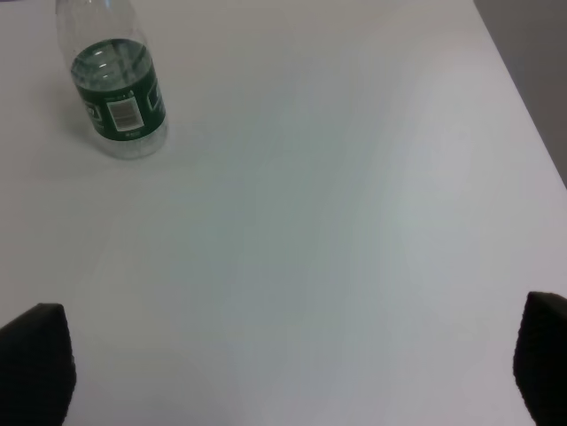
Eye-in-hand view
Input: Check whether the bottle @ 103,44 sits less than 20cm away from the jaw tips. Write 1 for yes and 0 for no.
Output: 0
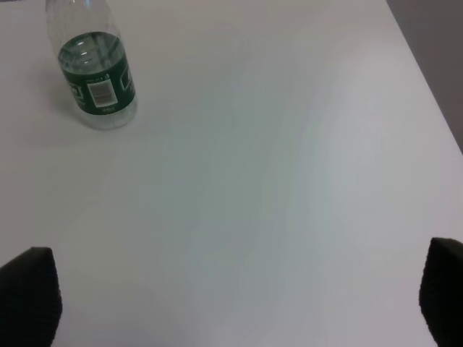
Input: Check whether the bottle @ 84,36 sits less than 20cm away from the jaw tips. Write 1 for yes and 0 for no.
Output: 0
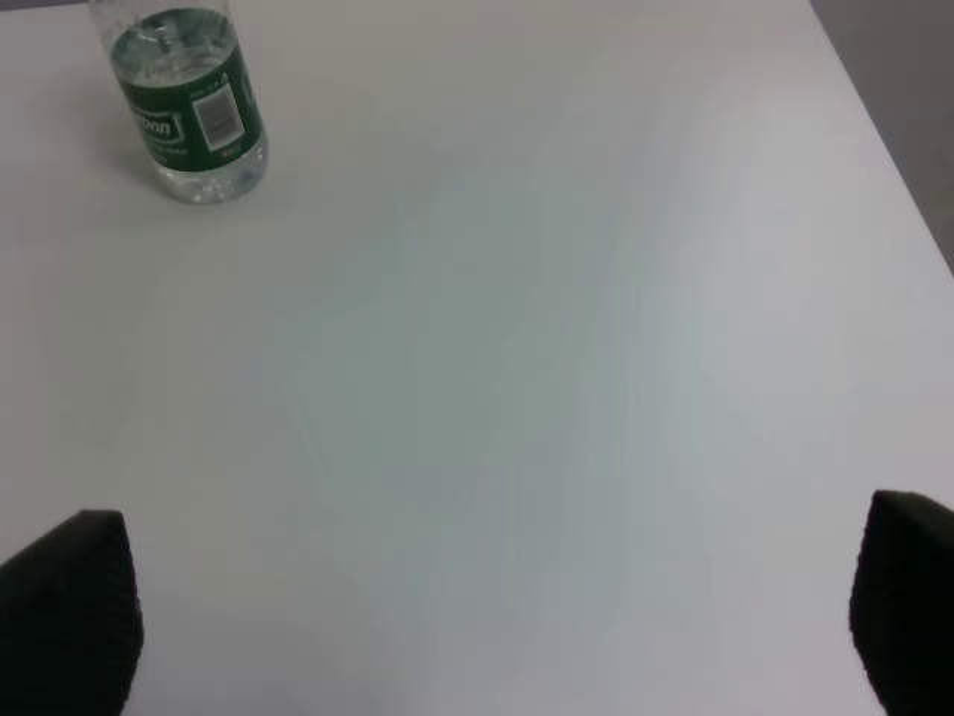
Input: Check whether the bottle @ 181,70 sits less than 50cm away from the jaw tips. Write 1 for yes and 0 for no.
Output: 1
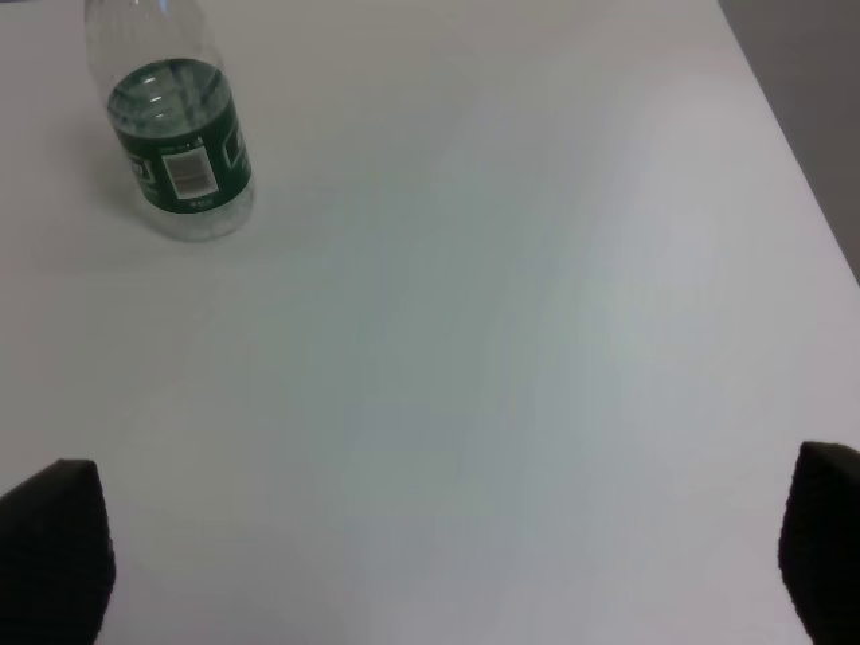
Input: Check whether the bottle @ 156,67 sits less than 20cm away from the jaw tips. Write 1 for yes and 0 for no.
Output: 0
